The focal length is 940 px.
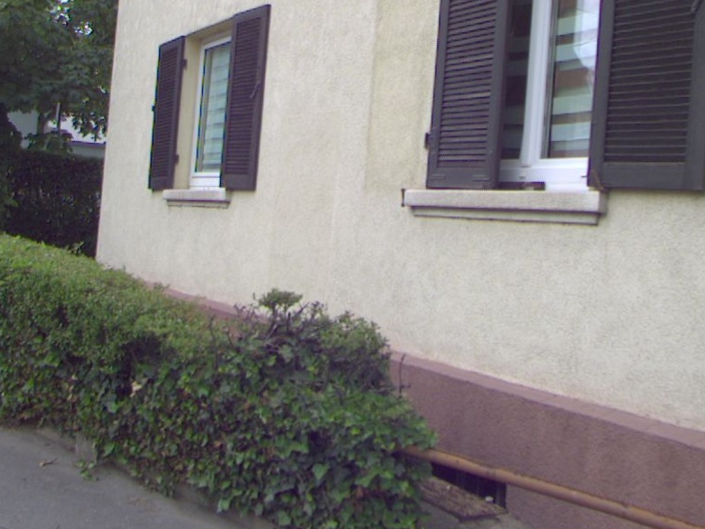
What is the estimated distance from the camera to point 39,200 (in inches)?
499

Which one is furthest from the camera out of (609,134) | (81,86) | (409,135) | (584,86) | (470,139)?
(81,86)

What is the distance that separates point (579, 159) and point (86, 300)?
2307 millimetres

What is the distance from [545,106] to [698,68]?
1132 mm

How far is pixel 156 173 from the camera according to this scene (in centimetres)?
865

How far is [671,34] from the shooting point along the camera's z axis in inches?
143

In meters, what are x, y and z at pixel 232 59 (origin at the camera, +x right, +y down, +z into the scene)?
(-1.00, -1.64, 7.70)

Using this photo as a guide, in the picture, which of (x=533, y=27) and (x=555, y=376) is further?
(x=533, y=27)

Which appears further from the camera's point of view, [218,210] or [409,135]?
[218,210]

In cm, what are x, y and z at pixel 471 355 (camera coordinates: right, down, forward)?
(57, 41, 458)

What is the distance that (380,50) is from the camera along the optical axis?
5407mm

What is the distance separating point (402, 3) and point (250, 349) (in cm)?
255

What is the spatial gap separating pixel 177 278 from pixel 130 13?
320cm

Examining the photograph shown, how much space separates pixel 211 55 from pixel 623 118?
17.2 feet

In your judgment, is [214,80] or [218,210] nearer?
[218,210]

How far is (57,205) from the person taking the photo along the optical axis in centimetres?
1267

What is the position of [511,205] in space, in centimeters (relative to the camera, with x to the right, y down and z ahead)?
(72, -26, 430)

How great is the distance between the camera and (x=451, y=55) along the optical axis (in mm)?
4814

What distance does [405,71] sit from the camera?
5.18m

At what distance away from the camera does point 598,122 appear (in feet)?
12.8

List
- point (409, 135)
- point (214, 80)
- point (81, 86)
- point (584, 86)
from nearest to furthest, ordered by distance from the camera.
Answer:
point (584, 86)
point (409, 135)
point (214, 80)
point (81, 86)

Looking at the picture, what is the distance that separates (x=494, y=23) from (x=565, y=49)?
1.18ft

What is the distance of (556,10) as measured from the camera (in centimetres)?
442
